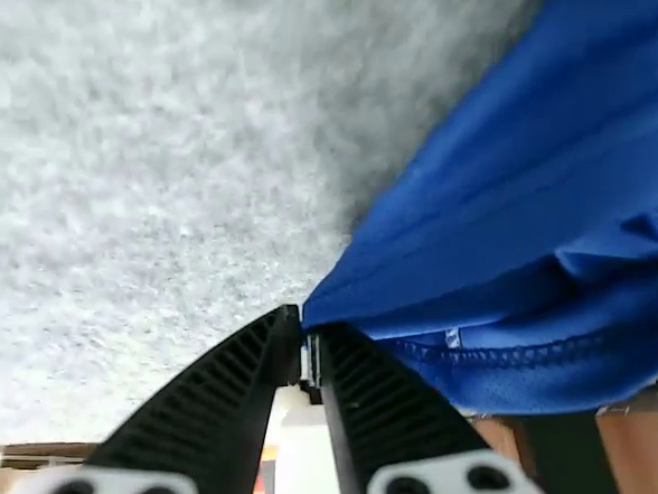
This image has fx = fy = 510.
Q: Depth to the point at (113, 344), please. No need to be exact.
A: 8 inches
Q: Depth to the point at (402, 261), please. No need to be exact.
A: 5 inches
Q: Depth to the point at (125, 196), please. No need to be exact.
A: 5 inches
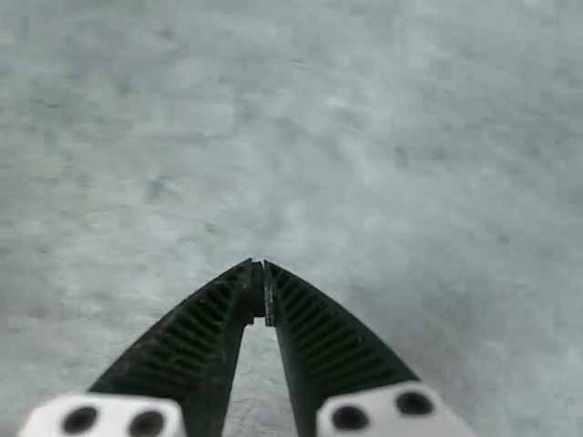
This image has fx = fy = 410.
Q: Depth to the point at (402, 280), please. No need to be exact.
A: 9 inches
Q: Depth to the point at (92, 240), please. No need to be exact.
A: 8 inches
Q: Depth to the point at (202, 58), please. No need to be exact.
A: 7 inches
